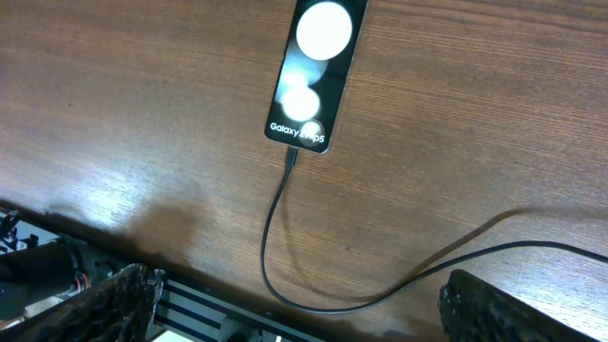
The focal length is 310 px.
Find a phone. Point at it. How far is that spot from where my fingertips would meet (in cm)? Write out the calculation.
Where the fingertips would meet: at (300, 283), depth ≈ 9.5 cm
Phone: at (328, 20), depth ≈ 30.1 cm
Ahead = object depth - fingertip depth = 30.1 - 9.5 = 20.6 cm
Right of the fingertips ≈ 2.7 cm
Down from the fingertips ≈ -18.2 cm
Straight-line distance = √(ahead² + right² + down²) = √(20.6² + 2.7² + (-18.2)²) = 27.6 cm
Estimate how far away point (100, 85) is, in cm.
39.2
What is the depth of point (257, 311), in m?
0.328
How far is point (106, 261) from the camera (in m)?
0.361
